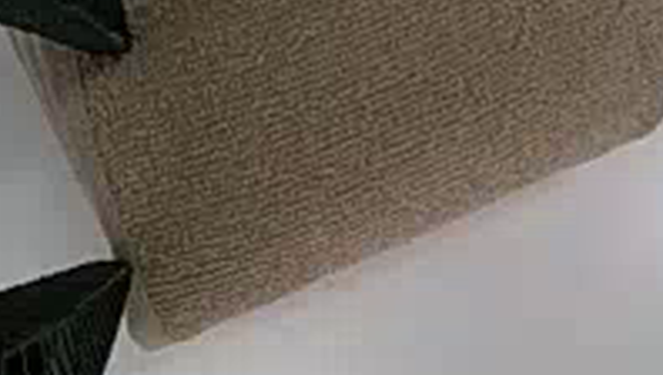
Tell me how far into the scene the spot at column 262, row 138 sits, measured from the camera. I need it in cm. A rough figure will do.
Approximately 19cm.

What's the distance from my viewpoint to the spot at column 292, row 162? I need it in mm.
Approximately 194mm.

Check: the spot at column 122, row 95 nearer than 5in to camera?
No.

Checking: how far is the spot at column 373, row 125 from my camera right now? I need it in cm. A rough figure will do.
Approximately 19cm.

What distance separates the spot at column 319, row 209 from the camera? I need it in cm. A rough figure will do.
Approximately 20cm.

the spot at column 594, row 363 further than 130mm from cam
Yes.

